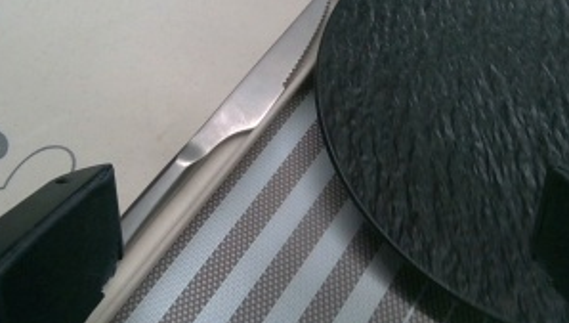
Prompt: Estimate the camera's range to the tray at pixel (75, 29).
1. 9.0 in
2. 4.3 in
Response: 1

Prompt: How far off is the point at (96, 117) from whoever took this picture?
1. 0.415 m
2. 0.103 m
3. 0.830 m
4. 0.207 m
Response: 4

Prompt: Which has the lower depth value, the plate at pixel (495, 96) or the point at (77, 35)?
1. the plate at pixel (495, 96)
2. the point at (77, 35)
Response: 1

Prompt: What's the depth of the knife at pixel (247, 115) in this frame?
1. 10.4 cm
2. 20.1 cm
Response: 2

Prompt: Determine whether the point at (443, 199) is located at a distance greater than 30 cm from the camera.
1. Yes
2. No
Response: 2

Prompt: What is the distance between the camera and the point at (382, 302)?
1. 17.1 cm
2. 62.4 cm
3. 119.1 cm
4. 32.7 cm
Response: 1

